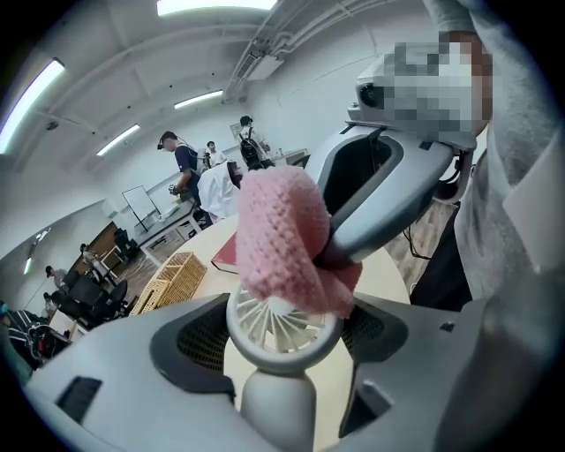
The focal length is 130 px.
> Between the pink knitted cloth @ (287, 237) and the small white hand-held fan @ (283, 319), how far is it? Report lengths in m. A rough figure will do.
My estimate is 0.03m.
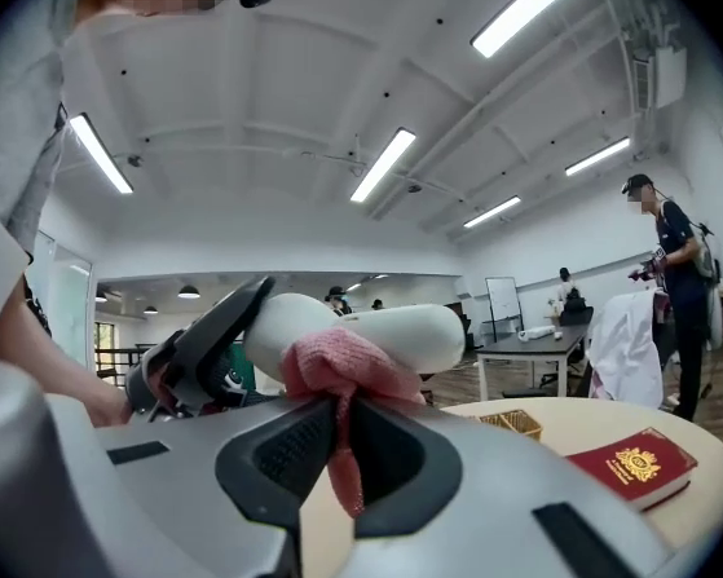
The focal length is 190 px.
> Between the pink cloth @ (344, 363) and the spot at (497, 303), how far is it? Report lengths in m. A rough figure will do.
My estimate is 4.64m.
